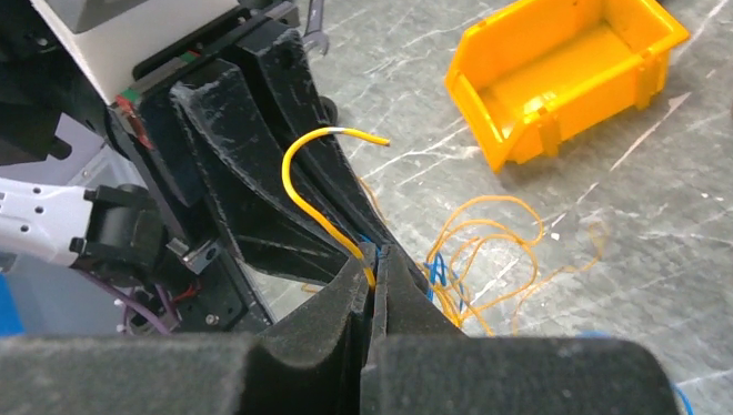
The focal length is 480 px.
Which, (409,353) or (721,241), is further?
(721,241)

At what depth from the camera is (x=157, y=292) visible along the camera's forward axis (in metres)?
0.527

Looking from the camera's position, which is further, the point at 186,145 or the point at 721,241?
the point at 721,241

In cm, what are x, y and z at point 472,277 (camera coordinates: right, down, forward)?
(9.6, 6.3, 43.3)

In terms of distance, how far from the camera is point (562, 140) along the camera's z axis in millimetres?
434

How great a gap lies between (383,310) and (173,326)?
512 mm

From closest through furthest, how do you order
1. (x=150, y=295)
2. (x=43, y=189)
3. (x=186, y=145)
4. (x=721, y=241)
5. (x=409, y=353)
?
(x=409, y=353)
(x=186, y=145)
(x=721, y=241)
(x=43, y=189)
(x=150, y=295)

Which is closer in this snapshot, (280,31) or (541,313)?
(280,31)

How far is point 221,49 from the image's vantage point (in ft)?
0.527

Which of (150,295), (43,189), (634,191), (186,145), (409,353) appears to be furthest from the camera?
(150,295)

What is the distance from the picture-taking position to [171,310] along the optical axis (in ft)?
1.748

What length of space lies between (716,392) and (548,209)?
0.183 metres

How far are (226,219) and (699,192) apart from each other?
374 mm

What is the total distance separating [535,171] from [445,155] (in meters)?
0.093

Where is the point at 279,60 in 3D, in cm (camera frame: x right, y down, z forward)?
(-3.0, -5.1, 16.7)

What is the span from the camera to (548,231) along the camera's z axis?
417 millimetres

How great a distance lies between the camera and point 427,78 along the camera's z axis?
53.4 centimetres

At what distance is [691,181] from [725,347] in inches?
5.21

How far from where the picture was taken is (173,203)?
7.58 inches

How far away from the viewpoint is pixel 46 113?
24.4 cm

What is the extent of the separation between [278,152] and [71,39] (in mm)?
69

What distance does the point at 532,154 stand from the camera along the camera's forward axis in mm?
438

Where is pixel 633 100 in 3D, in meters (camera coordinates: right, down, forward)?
(0.238, -0.095, 0.410)
